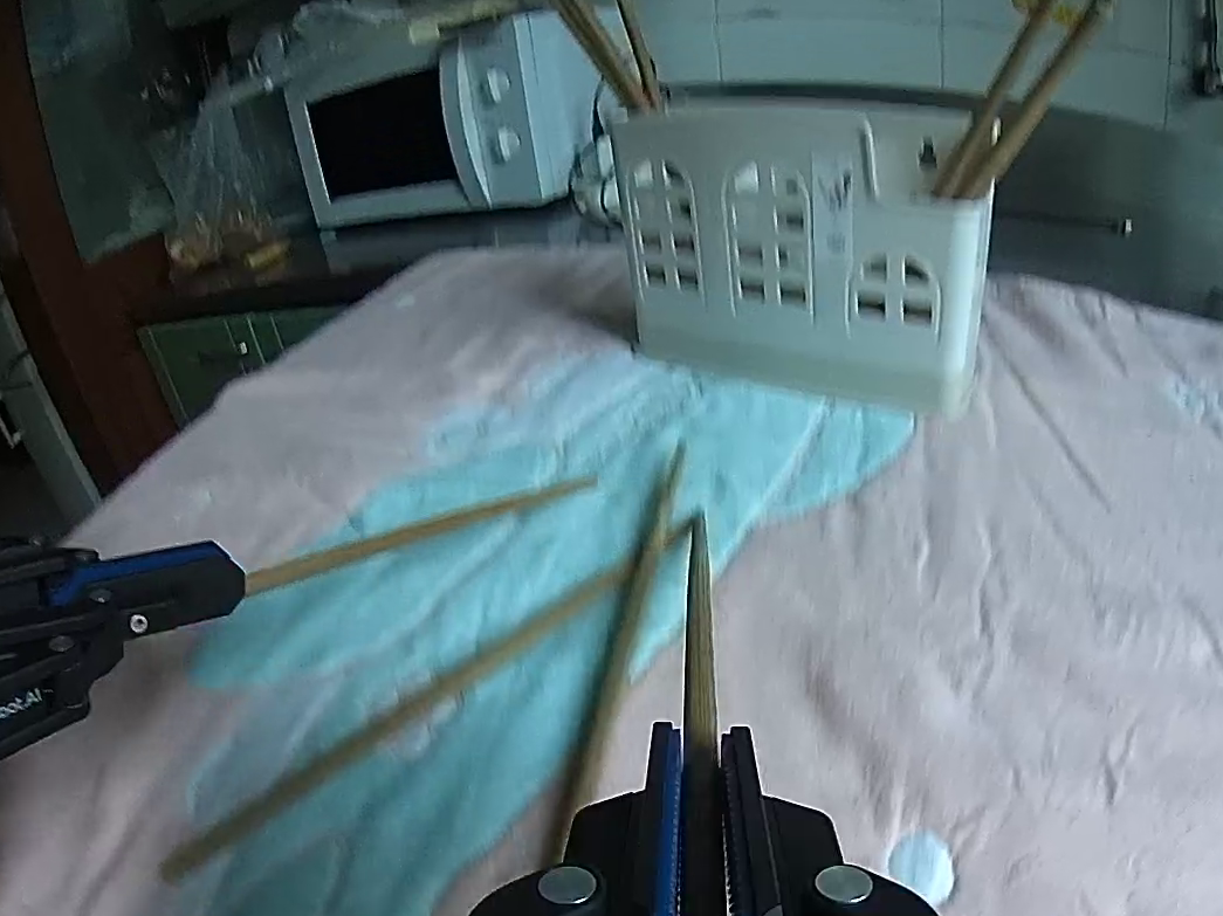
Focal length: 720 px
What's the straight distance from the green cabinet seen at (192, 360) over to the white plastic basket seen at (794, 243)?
Approx. 42.1 inches
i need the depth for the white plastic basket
Approx. 12.4 inches
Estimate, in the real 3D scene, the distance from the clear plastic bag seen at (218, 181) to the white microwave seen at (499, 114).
Approx. 24.0 inches
